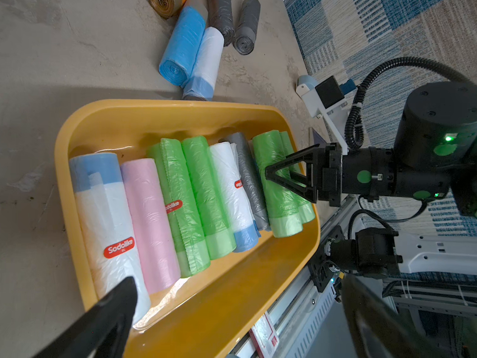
Vertical direction in the photo, the grey plastic roll at column 249, row 175 to the green roll at column 220, row 240: down.
Increasing the gripper's distance from the green roll at column 220, row 240 requires a lateral move to the right.
Horizontal side of the grey plastic roll at column 249, row 175 where the fingertips appear: left
